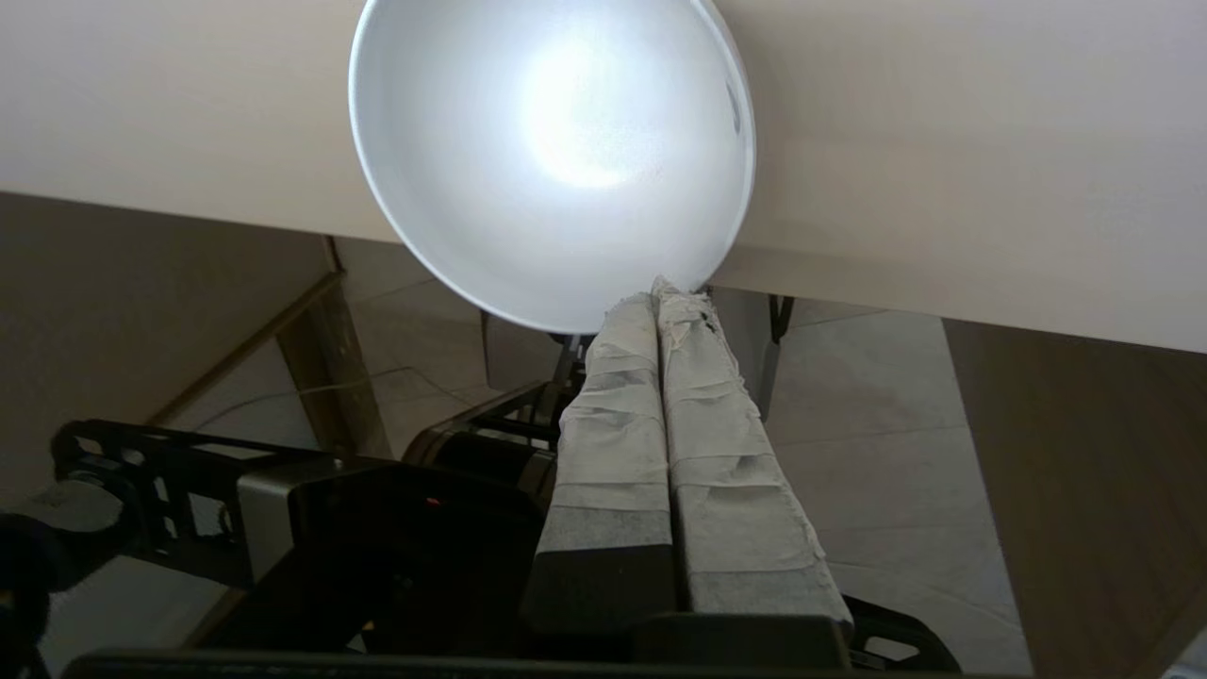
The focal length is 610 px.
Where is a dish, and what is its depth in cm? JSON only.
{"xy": [552, 160], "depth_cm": 20.9}
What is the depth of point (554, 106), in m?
0.200
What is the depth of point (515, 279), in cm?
20.5
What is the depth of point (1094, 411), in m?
0.436
